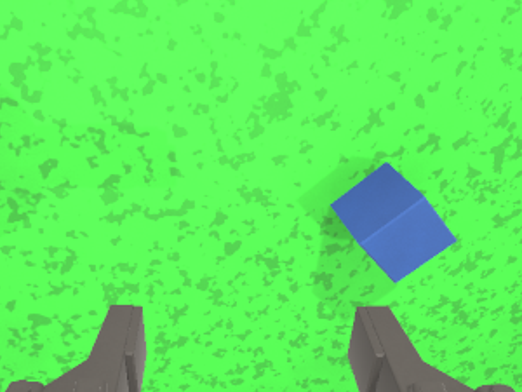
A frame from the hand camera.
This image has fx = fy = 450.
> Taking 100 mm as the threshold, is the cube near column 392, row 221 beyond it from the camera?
Yes.
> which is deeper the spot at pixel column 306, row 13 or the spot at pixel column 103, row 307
spot at pixel column 103, row 307
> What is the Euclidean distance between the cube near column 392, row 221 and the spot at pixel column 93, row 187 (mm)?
122
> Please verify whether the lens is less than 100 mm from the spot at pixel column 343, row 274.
No.
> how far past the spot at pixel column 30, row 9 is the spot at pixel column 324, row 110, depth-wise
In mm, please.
49
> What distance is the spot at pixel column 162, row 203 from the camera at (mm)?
194
